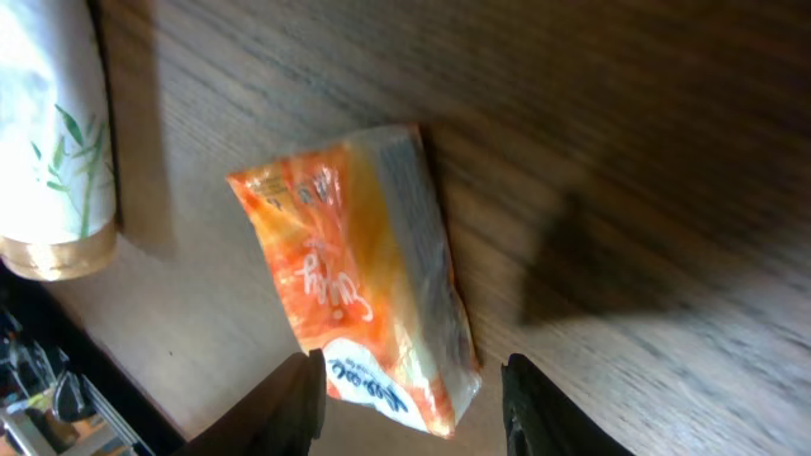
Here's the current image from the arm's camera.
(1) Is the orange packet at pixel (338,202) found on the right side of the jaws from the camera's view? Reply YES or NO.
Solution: NO.
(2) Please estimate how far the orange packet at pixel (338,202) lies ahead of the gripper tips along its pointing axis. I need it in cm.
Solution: 1.0cm.
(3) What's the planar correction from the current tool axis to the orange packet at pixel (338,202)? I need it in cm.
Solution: 1.3cm left, 3.9cm up.
